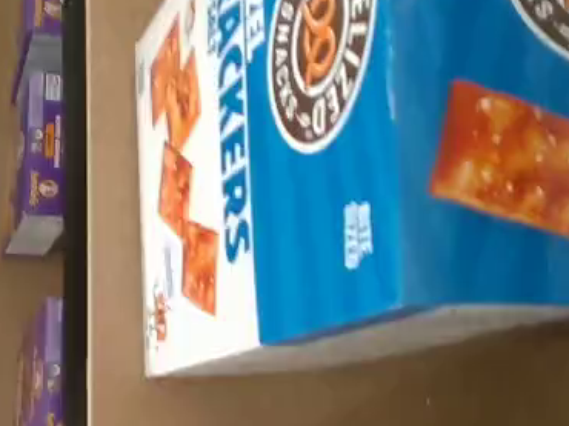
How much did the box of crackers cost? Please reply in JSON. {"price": null, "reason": "The photo doesn't show what the box cost, so I can't tell."}
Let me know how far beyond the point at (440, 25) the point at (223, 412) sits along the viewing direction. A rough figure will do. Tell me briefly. About 18 cm further away.
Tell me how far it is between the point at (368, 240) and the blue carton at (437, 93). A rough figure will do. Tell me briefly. Close to 3 cm.
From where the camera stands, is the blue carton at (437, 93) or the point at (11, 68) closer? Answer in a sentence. The blue carton at (437, 93) is closer to the camera.
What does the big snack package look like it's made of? Printed cardboard
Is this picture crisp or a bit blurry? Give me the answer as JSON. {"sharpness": "a bit blurry"}
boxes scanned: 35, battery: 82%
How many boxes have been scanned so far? So far, 35 boxes have been scanned.
